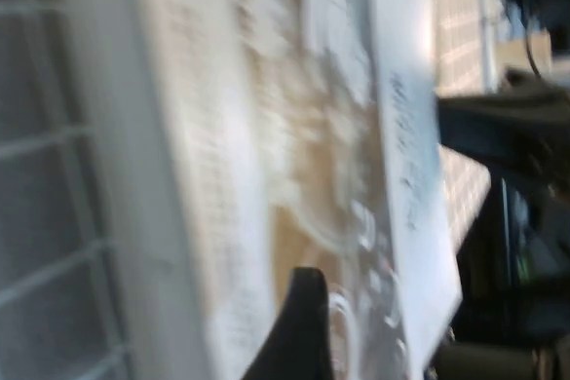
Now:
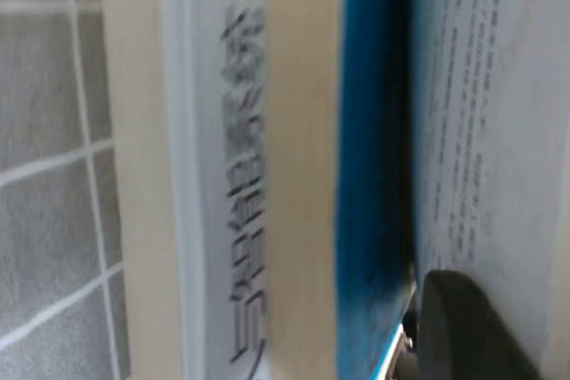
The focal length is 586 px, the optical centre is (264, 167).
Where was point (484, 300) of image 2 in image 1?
on the gripper
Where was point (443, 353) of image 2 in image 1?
on the gripper
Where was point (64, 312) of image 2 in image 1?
[47, 277]
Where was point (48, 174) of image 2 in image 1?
[21, 155]
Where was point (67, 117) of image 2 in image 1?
[37, 105]
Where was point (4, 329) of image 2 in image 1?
out of view
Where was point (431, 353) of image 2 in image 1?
on the gripper
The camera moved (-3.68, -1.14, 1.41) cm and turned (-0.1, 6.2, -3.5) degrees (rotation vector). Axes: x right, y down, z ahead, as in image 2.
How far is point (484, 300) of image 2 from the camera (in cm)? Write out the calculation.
Same point in image 1: it moves with the camera, so can't triangulate
Depth ~ 9.7 cm
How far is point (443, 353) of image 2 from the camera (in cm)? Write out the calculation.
Same point in image 1: it moves with the camera, so can't triangulate
Depth ~ 9.1 cm
